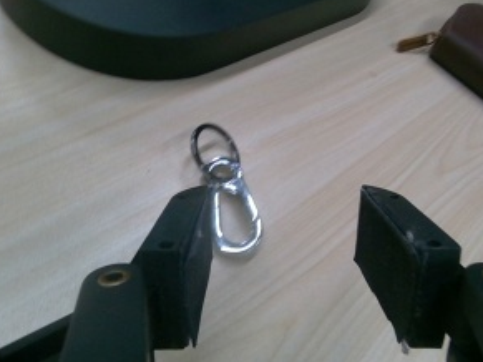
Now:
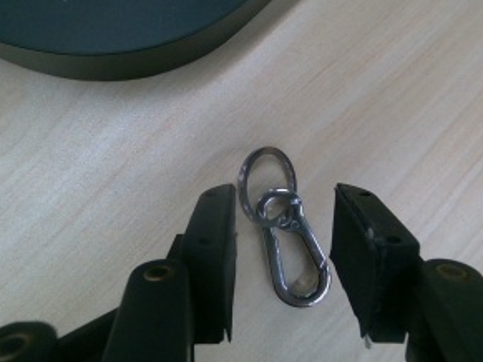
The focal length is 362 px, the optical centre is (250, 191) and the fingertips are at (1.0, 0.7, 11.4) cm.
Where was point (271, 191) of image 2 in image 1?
[218, 162]
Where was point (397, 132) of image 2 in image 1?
[321, 153]
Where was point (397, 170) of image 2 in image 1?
[322, 177]
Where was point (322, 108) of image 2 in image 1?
[264, 125]
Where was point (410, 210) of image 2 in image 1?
[335, 208]
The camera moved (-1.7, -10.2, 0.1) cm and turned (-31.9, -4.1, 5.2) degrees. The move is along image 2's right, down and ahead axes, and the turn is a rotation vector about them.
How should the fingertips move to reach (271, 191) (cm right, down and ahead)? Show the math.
Same point in image 1: (218, 162)
Lens distortion: small
Corrected for the turn = (218, 162) rotated by (31.9, 4.1, -5.2) degrees = (226, -73)
Disparity in y = -73 - 191 = -264 px
Pixels from centre = -73 - 191 = -264 px
Depth = (focal length * move down - pixels from centre * move ahead) / disparity = (362 * (-10.2) - (-264) * 0.1) / (-264) = (-3692.4 - (-26.4)) / (-264) = -3666 / (-264) = 13.9 cm
Right of the camera = (x - centre x) * depth / focal length = (271 - 250) * 13.9 / 362 = 0.8 cm
Down from the camera = (y - centre y) * depth / focal length = (191 - 191) * 13.9 / 362 = 0.0 cm
From the fingertips = (right, down, depth) - fingertips = (0.8, 0.0, 13.9) - (1.0, 0.7, 11.4) = (-0.2, -0.7, 2.5) cm
Is that point where the fingertips would close? no
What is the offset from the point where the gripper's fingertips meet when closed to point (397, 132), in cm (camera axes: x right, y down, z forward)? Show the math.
Same point in image 1: (321, 153)
Lens distortion: small
Corrected for the turn = (321, 153) rotated by (31.9, 4.1, -5.2) degrees = (356, -105)
Disparity in y = -105 - 132 = -237 px
Pixels from centre = -105 - 191 = -296 px
Depth = (focal length * move down - pixels from centre * move ahead) / disparity = (362 * (-10.2) - (-296) * 0.1) / (-237) = (-3692.4 - (-29.6)) / (-237) = -3662.8 / (-237) = 15.5 cm
Right of the camera = (x - centre x) * depth / focal length = (397 - 250) * 15.5 / 362 = 6.3 cm
Down from the camera = (y - centre y) * depth / focal length = (132 - 191) * 15.5 / 362 = -2.5 cm
From the fingertips = (right, down, depth) - fingertips = (6.3, -2.5, 15.5) - (1.0, 0.7, 11.4) = (5.3, -3.2, 4.1) cm
Is that point where the fingertips would close? no
